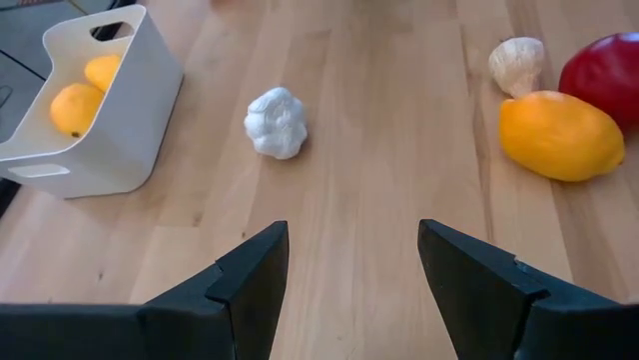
[request] With pixel x growing to the right, is the gripper's x-coordinate smaller or larger than the red tomato located at (600, 74)'s in the camera image?
[reply] Smaller.
[request] In an upside-down mirrored copy of this picture, flipped only top to bottom, which half holds the red tomato located at (600, 74): right or left?
[reply] Right.
